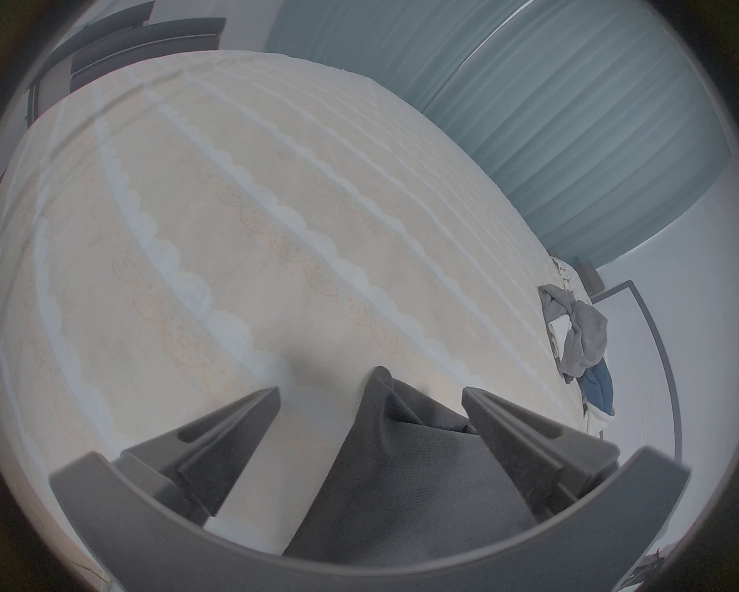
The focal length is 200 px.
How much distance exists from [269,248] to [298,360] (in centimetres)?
6.8

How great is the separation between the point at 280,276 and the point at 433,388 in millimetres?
126

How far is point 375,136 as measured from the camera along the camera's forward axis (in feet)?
0.892

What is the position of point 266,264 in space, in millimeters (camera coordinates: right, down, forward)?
(-59, -18, 107)

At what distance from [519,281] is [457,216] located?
0.624ft

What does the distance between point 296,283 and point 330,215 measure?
0.067 metres

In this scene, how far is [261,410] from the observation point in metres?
0.069

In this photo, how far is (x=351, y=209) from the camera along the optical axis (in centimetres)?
16.4

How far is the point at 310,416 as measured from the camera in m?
0.087

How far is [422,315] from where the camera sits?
153mm

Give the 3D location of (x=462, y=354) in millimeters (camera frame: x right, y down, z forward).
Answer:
(82, 51, 160)

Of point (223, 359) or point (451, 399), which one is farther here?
point (451, 399)

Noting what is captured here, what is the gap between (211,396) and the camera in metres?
0.068

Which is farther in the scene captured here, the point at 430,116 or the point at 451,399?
the point at 430,116

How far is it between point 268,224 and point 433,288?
0.142m

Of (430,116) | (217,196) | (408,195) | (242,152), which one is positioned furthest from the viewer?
(430,116)

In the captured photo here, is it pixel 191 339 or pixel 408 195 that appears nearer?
pixel 191 339

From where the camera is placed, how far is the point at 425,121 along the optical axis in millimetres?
676

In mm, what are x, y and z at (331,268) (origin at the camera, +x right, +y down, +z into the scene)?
(-24, -18, 129)

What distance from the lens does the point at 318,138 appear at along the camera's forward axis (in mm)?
189

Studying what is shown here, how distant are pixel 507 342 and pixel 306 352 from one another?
23.3 cm

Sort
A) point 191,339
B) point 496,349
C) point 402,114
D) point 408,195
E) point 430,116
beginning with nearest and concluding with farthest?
point 191,339, point 496,349, point 408,195, point 402,114, point 430,116

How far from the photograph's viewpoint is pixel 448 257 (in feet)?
0.698
